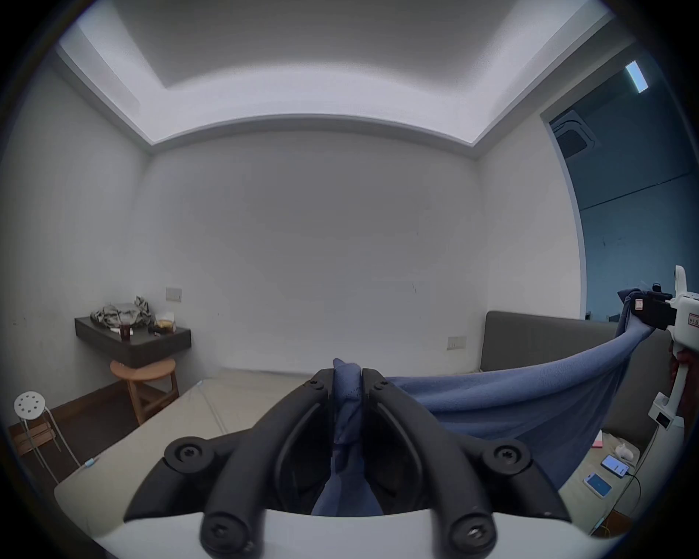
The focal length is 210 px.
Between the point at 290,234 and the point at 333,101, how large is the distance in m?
1.23

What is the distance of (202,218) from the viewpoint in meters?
1.30

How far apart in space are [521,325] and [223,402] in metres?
1.79

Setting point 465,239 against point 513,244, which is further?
point 465,239

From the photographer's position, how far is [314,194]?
1386 millimetres

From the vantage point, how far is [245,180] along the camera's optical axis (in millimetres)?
1341

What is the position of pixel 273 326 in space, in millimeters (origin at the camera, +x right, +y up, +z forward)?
(-508, -313, 1316)

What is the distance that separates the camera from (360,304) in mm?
1379

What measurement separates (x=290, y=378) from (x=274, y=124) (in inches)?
74.55

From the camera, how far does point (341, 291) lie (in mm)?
1371

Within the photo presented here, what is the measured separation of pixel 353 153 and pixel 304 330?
1355 millimetres

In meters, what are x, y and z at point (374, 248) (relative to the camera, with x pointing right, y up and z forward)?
(0.173, 0.209, 1.407)

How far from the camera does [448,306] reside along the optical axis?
1.44 metres

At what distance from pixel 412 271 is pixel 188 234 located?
1710 millimetres

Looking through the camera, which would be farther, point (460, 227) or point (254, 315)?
point (460, 227)

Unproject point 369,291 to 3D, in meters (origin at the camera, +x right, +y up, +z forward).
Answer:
(0.135, -0.077, 1.389)

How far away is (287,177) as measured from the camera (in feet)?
4.50

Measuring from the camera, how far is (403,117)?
1.42 meters

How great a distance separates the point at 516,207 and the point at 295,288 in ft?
5.55

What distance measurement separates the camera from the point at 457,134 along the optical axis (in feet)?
4.81
